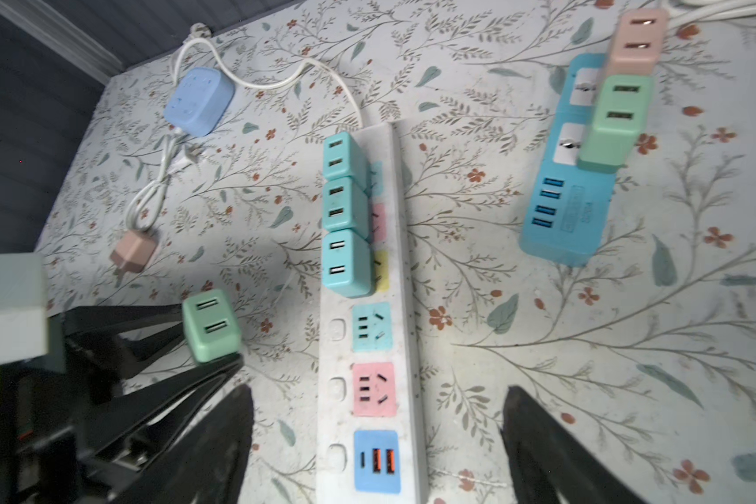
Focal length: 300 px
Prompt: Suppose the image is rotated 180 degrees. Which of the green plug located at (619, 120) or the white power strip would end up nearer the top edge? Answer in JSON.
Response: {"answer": "the white power strip"}

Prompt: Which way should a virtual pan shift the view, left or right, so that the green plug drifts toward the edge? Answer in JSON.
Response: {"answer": "left"}

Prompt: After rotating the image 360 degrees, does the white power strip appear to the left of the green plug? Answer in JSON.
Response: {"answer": "yes"}

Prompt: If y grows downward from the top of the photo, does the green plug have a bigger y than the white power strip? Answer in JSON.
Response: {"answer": "no"}

